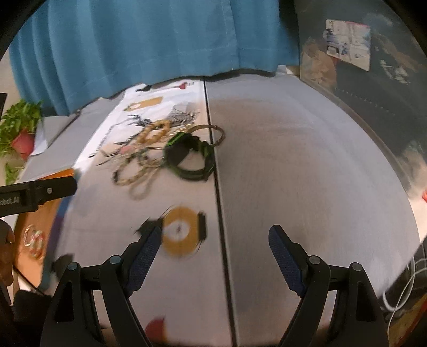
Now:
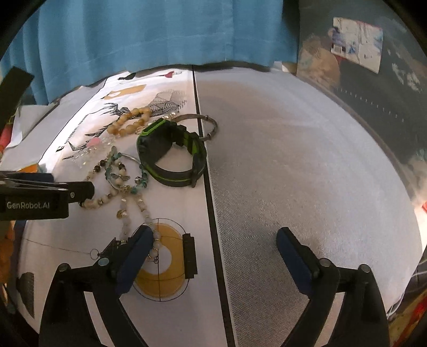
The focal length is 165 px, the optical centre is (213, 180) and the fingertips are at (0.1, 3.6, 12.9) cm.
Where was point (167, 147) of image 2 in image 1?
[186, 152]
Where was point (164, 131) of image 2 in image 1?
[183, 141]
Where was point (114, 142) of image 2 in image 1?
[143, 149]
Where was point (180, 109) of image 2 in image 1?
[195, 120]
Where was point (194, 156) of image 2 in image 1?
[206, 158]
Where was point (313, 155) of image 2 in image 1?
[309, 154]
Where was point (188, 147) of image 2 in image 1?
[201, 152]
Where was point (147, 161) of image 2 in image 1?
[171, 164]
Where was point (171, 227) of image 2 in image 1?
[189, 208]
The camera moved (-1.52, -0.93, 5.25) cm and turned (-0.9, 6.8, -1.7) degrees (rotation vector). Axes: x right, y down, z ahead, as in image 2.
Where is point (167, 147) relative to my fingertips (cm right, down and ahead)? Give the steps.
Same point in image 1: (186, 152)
Lens distortion: small
Corrected for the turn = (186, 152) rotated by (0.9, -6.8, 1.7) degrees = (166, 147)
Disparity in x = 166 − 167 = -1 px, too small to triangulate
Depth by eye ≈ 16.8 cm
Right of the camera ≈ -4.9 cm
Down from the camera ≈ -3.6 cm
From the fingertips = (right, down, depth) − fingertips = (-4.9, -3.6, 16.8) − (0.1, 3.6, 12.9) = (-5.0, -7.2, 3.9) cm
Is that point where the fingertips would close? no
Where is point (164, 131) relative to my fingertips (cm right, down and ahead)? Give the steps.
Same point in image 1: (183, 141)
Lens distortion: small
Corrected for the turn = (183, 141) rotated by (0.9, -6.8, 1.7) degrees = (163, 136)
Disparity in y = 136 − 131 = 5 px, too small to triangulate
Depth by eye ≈ 14.8 cm
Right of the camera ≈ -4.7 cm
Down from the camera ≈ -4.7 cm
From the fingertips = (right, down, depth) − fingertips = (-4.7, -4.7, 14.8) − (0.1, 3.6, 12.9) = (-4.8, -8.3, 1.9) cm
Is that point where the fingertips would close? no
